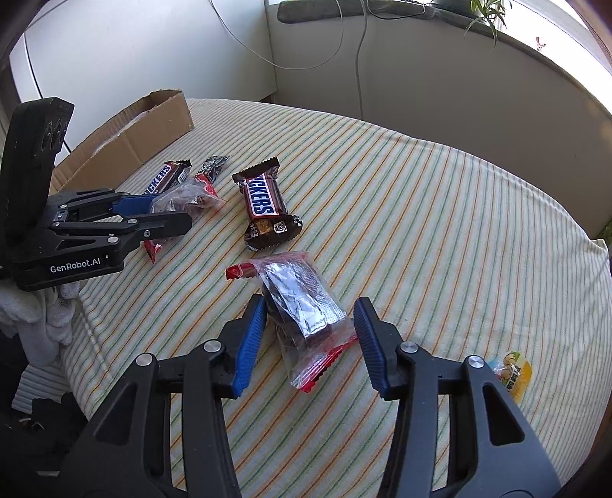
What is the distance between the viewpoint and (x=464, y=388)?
5.3cm

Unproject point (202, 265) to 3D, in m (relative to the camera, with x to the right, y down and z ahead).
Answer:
(-0.077, 0.017, 0.159)

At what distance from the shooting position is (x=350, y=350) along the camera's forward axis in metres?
0.118

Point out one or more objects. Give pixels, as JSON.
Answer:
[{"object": "yellow wrapped sweet", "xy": [515, 373]}]

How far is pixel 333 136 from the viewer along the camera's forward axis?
9.27 inches

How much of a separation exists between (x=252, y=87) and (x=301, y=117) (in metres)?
0.462

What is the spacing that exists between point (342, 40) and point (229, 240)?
22.76 inches

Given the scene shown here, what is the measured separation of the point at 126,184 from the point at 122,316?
18.9 cm

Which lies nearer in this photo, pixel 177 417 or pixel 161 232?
pixel 177 417

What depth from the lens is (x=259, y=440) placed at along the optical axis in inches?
3.53

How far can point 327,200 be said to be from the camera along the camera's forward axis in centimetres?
18.4

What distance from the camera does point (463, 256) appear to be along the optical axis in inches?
5.63

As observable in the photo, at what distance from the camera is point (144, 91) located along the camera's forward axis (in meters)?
0.326

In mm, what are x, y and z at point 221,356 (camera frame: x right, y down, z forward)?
(-30, 39, 70)

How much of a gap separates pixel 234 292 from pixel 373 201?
0.123m

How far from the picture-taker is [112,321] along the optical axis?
131 mm

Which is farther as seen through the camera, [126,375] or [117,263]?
[117,263]

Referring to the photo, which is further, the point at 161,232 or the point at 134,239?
the point at 161,232
